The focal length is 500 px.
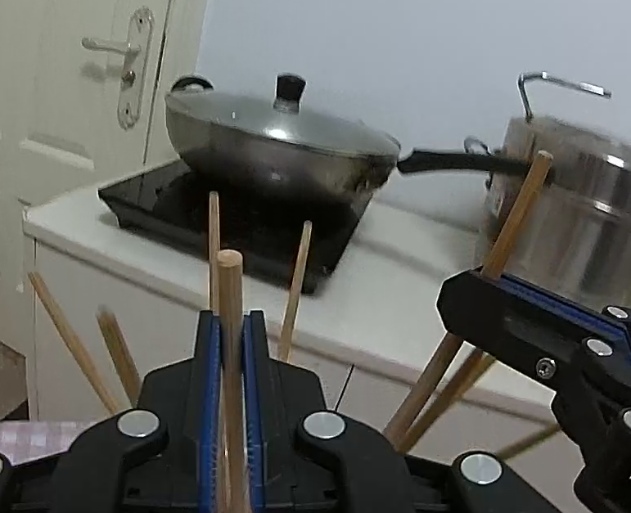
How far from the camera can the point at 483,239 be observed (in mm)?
636

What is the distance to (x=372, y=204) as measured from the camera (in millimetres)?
901

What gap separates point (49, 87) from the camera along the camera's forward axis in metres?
1.00

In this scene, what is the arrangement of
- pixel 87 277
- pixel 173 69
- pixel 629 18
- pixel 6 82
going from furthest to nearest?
pixel 6 82 > pixel 173 69 > pixel 629 18 > pixel 87 277

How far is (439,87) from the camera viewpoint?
82.3cm

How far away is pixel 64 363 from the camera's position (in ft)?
1.84

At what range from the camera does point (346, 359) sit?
46.7 centimetres

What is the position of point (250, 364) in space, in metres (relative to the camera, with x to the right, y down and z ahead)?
(-0.013, 0.022, 0.101)

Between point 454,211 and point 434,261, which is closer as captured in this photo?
point 434,261

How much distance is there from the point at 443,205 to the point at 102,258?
619 millimetres

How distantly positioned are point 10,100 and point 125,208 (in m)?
0.81

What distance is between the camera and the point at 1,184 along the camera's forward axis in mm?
1124

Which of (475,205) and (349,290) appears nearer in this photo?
(349,290)

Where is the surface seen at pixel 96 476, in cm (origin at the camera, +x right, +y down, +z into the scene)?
(-3.1, 3.3, 6.5)

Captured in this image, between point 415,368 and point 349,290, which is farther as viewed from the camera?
point 349,290

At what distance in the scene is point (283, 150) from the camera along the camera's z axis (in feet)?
1.73

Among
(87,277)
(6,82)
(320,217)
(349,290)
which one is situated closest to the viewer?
(87,277)

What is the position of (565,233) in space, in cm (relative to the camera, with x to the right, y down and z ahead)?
(29.0, -1.9, 53.2)

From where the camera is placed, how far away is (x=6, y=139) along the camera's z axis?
3.516ft

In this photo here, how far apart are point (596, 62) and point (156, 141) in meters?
0.86

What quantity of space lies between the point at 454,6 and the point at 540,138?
35.8 centimetres

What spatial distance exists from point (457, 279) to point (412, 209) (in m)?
0.80

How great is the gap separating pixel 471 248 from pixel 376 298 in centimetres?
31.4
